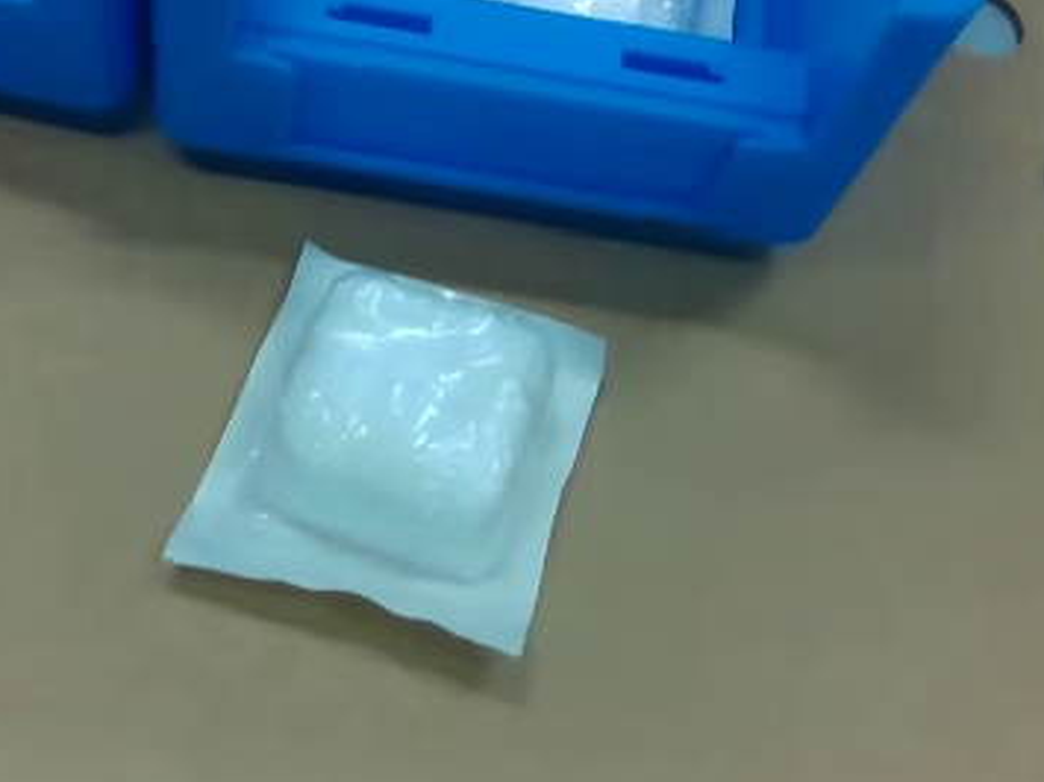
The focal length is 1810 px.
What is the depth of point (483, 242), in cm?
41.2
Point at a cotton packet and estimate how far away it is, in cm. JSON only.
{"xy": [398, 448], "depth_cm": 34.9}
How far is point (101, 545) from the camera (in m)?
0.36
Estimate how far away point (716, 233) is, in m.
0.42
